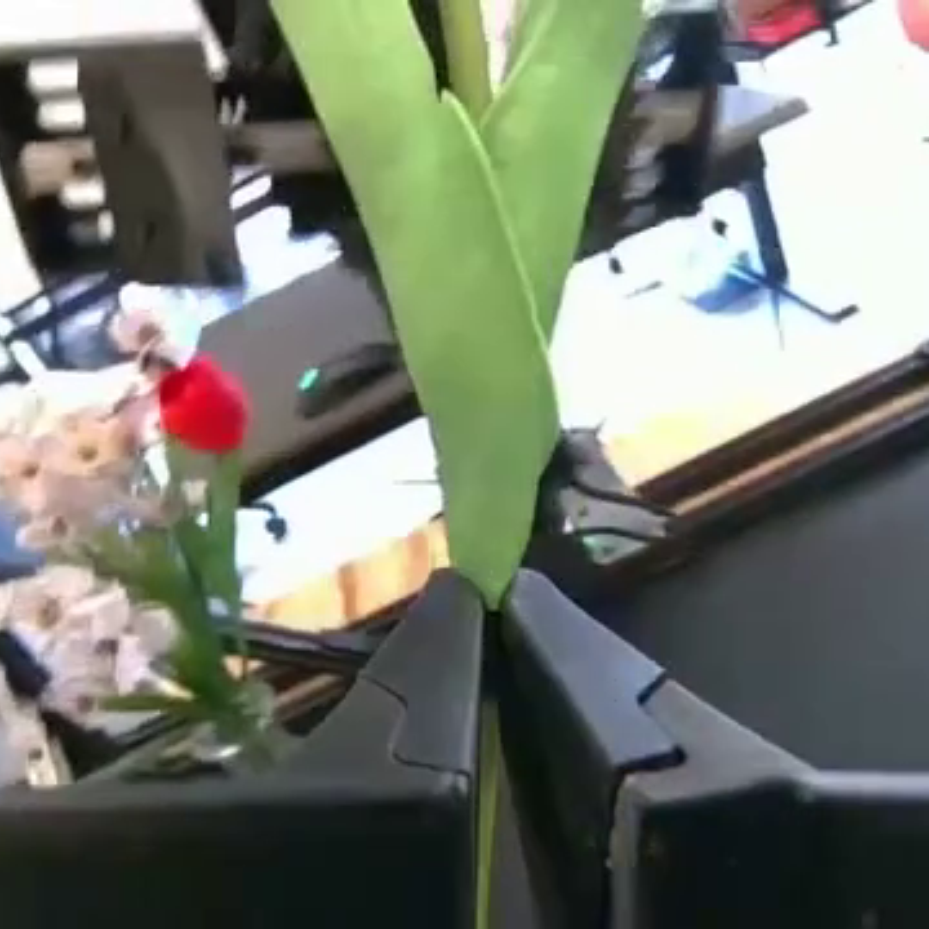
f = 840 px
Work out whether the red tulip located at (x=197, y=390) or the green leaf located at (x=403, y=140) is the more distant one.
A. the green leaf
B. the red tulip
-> B
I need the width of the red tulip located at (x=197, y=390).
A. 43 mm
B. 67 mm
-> A
